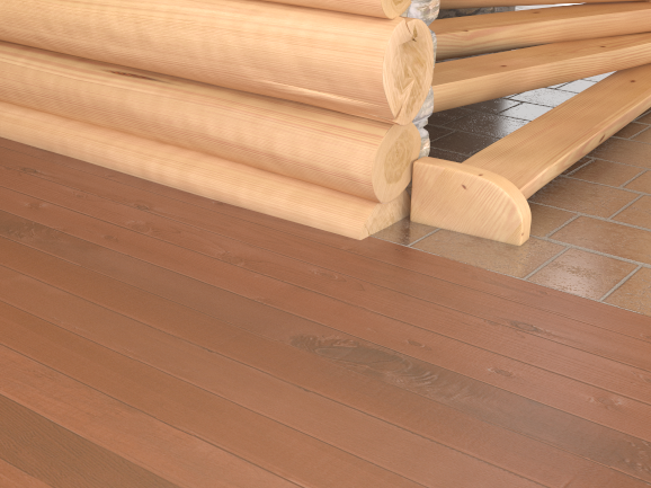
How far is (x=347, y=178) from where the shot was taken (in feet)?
13.4

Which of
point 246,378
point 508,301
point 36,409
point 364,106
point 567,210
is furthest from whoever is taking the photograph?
point 567,210

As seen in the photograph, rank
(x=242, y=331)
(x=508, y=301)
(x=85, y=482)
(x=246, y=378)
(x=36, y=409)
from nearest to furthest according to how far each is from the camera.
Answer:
(x=85, y=482)
(x=36, y=409)
(x=246, y=378)
(x=242, y=331)
(x=508, y=301)

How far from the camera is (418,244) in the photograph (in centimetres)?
409

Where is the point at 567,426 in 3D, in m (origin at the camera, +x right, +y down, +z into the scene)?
(0.69, 0.52, 2.84)

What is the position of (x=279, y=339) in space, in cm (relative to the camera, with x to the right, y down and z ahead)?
(-15, 32, 330)

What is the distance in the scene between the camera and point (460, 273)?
3.82m

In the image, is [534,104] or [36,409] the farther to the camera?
[534,104]

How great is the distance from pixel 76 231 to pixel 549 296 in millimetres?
1936

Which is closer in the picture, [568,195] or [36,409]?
[36,409]

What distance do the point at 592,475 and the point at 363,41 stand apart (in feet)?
6.28

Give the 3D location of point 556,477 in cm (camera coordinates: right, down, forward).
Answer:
(61, 61, 262)

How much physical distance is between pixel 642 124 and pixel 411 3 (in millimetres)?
2305

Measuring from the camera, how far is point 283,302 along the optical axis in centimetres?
356

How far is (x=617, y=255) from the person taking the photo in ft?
13.2

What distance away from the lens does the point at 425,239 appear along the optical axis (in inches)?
163

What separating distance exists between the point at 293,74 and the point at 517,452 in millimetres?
1963

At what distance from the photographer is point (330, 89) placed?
4.00 meters

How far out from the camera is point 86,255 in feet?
12.9

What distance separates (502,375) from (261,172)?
175cm

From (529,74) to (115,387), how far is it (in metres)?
3.02

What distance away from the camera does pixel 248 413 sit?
9.44ft

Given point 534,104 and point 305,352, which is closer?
point 305,352
